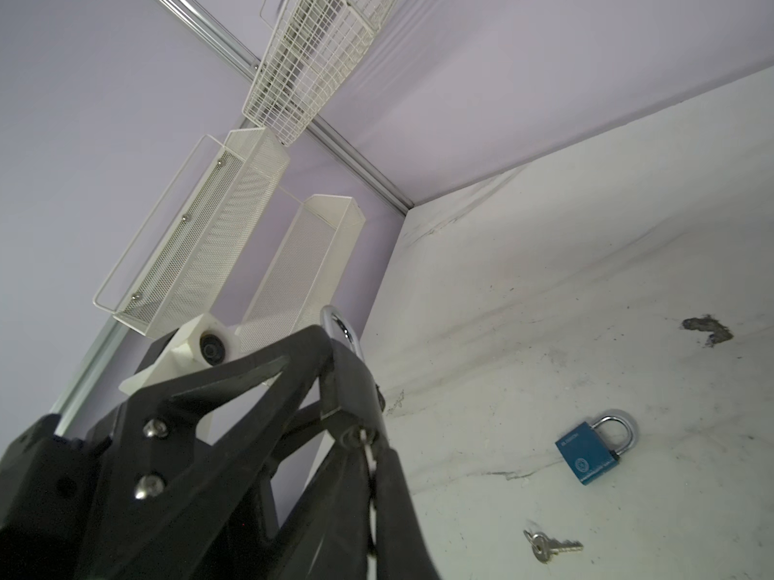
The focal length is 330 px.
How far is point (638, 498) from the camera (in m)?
0.259
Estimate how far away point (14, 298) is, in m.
0.450
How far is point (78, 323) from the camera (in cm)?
48.2
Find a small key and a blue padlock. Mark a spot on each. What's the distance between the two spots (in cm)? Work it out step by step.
Small key: at (546, 546), depth ≈ 28.9 cm
Blue padlock: at (591, 457), depth ≈ 28.3 cm
Offset in the image plane ≈ 8.5 cm
Depth offset = 28.9 − 28.3 = 0.6 cm
Straight-line distance = √(offset in the image plane² + depth offset²) = √(8.5² + 0.6²) = 8.5 cm
